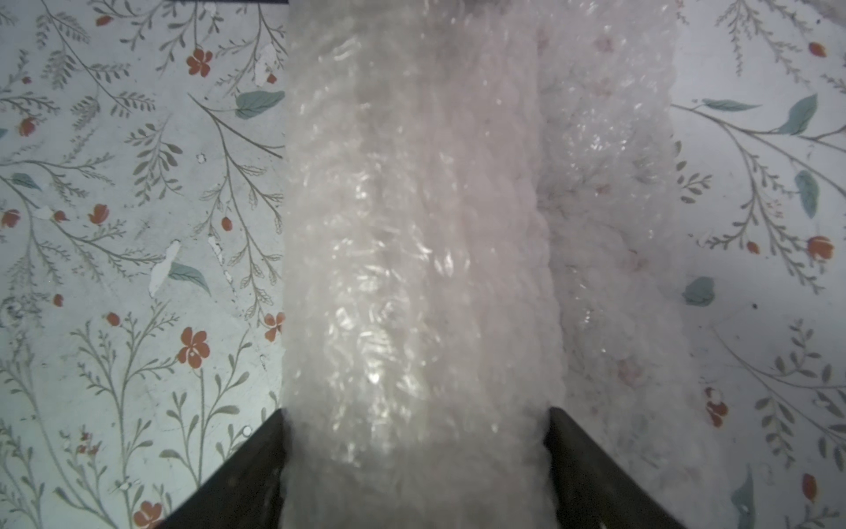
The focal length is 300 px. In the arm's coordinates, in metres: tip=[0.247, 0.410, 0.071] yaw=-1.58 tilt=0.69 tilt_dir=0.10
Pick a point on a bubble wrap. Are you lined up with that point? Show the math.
Bubble wrap: pixel (547, 127)
Going straight down, the gripper lands at: (431, 393)
Offset right in the image ≈ 0.067 m
Offset up in the image ≈ 0.133 m
Image right, in the arm's axes = (cos(yaw), sin(yaw)) = (cos(-1.58), sin(-1.58)) = (-0.009, -1.000)
Image up, in the arm's axes = (-sin(yaw), cos(yaw)) = (1.000, -0.009)
Move = offset right × image right + offset up × image up = 0.067 × (-0.009, -1.000) + 0.133 × (1.000, -0.009) = (0.132, -0.068) m
New position = tip + move = (0.247, 0.410) + (0.132, -0.068) = (0.379, 0.342) m
Distance to move = √(0.132² + (-0.068)²) = 0.148 m
Lined up (within 0.02 m)? 0.148 ≥ 0.02, so no
